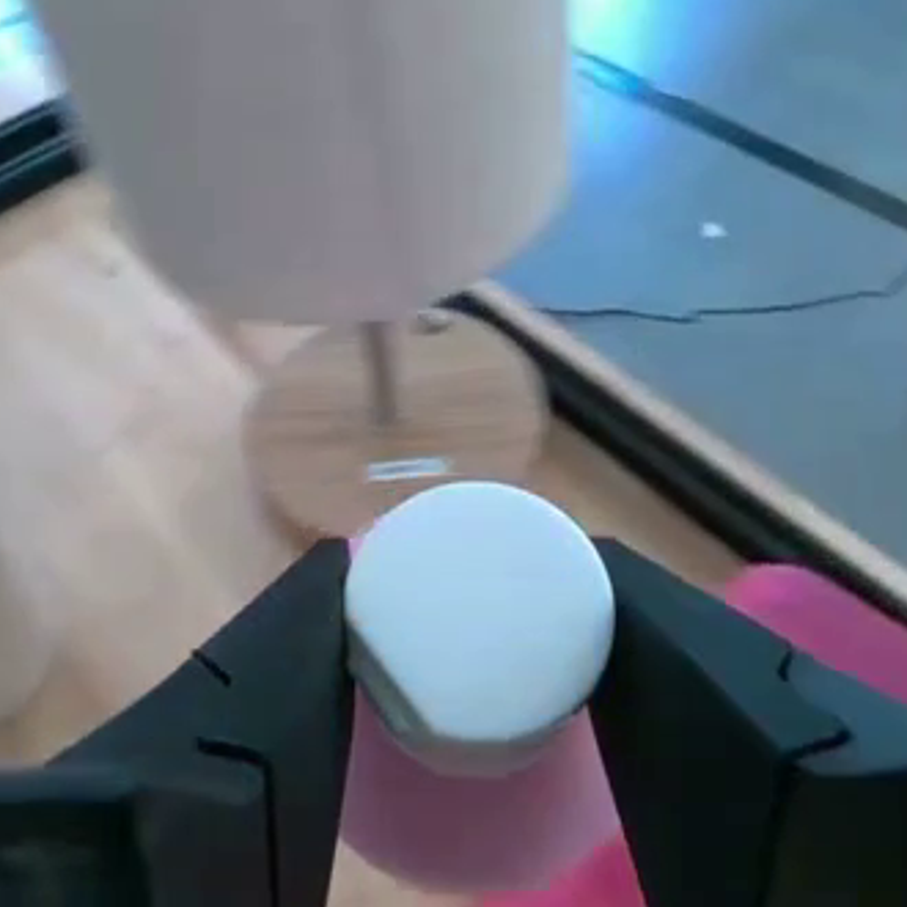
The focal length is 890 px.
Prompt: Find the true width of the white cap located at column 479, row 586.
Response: 0.027 m

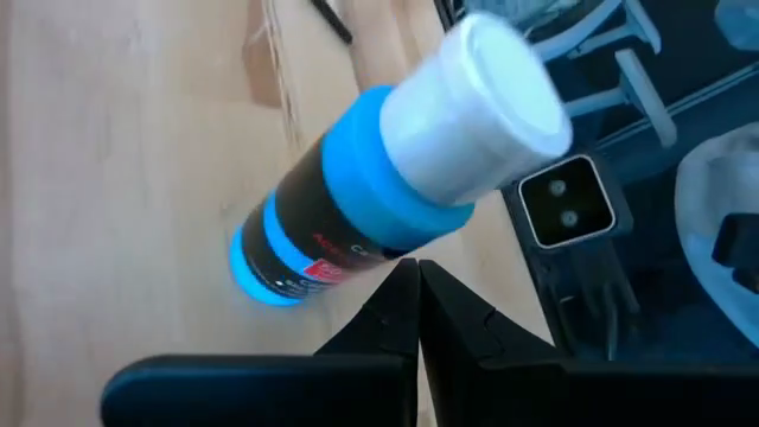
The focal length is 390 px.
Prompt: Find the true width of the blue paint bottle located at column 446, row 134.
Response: 0.028 m

